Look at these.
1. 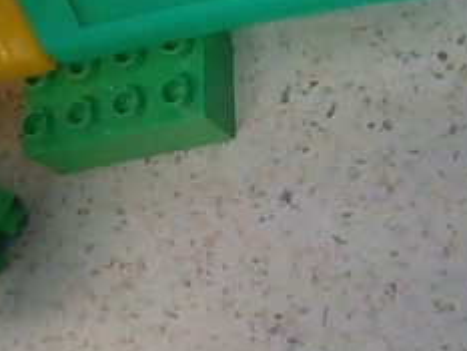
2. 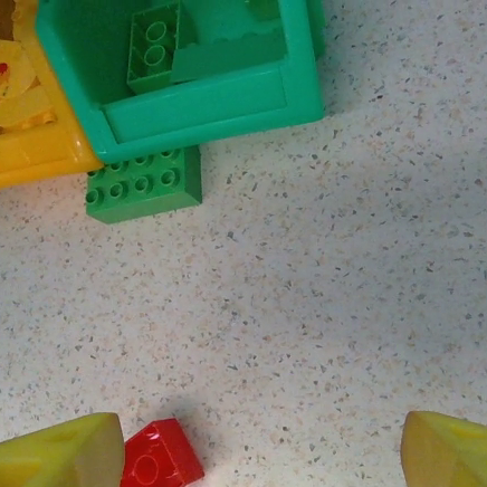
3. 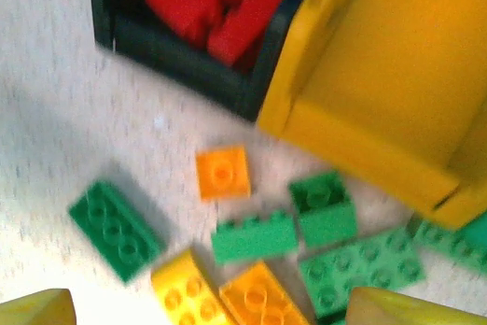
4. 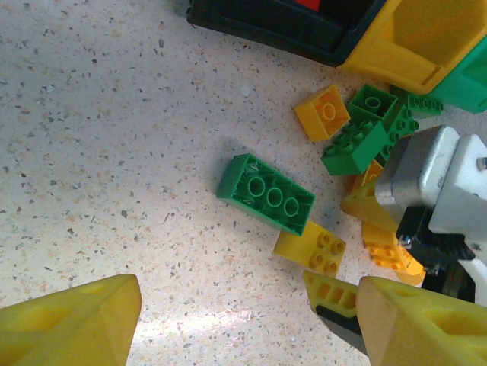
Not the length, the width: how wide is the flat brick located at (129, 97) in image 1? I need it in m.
0.031 meters.
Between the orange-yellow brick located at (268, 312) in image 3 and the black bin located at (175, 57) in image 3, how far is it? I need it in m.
0.160 meters.
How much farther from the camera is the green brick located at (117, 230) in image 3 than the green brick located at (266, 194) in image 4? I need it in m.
0.044 meters.
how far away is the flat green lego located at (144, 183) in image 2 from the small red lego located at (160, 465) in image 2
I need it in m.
0.140 meters.
